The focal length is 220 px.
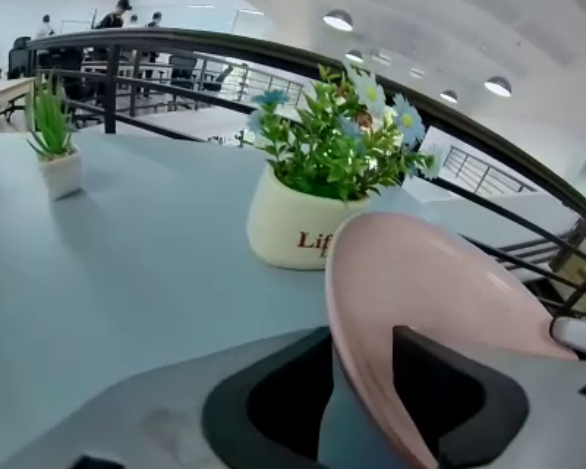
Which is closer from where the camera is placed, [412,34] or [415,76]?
[412,34]

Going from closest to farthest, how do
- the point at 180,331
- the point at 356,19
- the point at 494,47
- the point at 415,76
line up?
the point at 180,331
the point at 494,47
the point at 356,19
the point at 415,76

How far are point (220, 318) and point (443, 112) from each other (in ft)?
2.39

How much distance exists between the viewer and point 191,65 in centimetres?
315.3

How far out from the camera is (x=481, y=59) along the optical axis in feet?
9.38

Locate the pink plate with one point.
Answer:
[428,323]

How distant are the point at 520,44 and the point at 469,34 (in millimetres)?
1069

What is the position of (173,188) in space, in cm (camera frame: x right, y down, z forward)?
(-15.9, -5.7, 28.8)

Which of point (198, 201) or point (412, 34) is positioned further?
point (412, 34)

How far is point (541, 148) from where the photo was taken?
228.8cm

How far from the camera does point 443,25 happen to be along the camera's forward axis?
2.65 meters

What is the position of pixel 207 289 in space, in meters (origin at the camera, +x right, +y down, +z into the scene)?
(-0.071, 0.045, 0.185)

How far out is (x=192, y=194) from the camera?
0.942ft

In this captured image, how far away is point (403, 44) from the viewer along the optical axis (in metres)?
4.00

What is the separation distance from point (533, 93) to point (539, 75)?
43.0 cm

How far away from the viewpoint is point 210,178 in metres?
0.33

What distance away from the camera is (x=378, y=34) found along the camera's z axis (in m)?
4.08

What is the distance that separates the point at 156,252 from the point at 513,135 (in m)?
6.11
